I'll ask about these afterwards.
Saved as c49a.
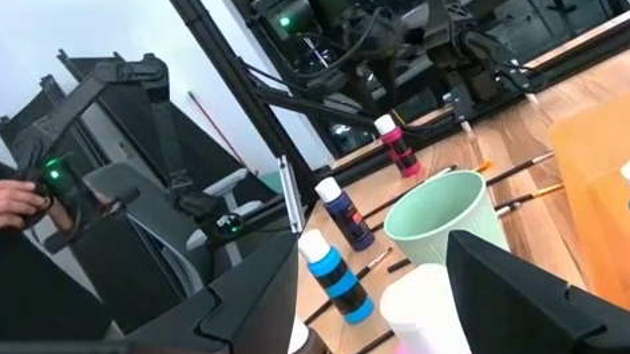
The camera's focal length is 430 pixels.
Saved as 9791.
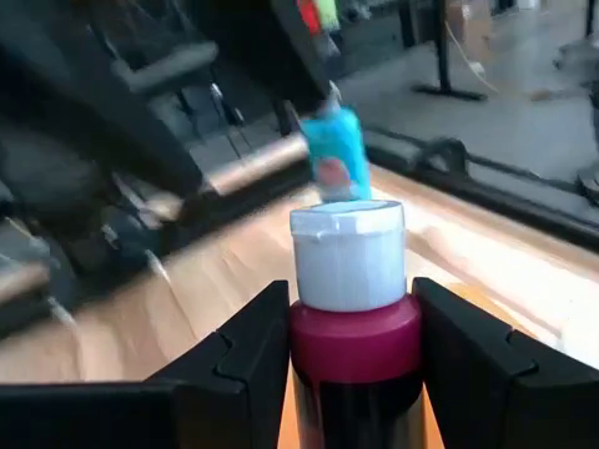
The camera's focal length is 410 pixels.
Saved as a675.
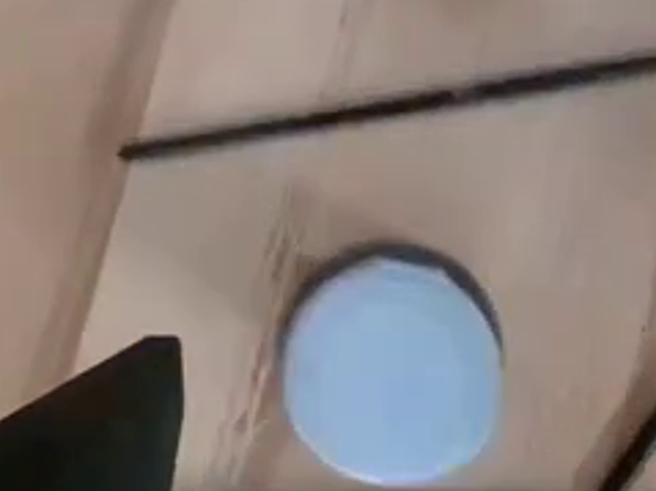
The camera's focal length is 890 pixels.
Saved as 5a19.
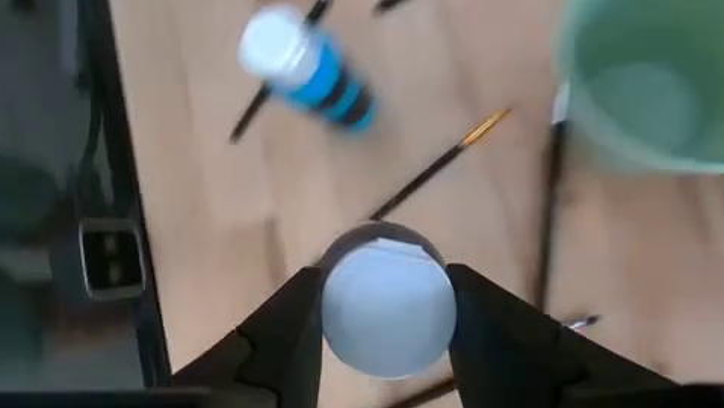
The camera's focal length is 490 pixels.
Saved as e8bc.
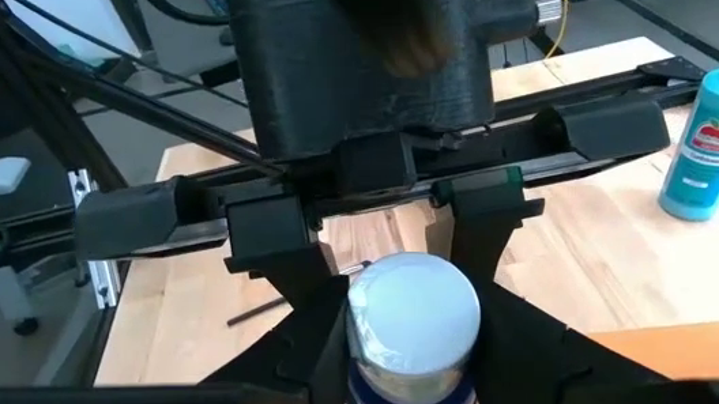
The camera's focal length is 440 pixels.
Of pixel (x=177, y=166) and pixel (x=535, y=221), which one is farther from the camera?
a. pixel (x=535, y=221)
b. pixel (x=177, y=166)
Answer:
b
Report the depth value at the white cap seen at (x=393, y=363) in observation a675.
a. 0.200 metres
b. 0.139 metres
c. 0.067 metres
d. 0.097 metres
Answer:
a
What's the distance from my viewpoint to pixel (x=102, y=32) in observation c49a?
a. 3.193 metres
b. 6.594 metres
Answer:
a
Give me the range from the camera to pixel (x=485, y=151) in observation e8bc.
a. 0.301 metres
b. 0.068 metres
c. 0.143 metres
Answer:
c
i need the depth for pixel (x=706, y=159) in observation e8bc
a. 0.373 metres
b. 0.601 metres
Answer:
a
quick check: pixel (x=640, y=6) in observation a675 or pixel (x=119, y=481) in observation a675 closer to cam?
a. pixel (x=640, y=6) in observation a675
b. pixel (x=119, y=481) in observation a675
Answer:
b
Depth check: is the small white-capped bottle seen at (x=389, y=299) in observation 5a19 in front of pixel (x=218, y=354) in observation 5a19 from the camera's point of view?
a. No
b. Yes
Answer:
a
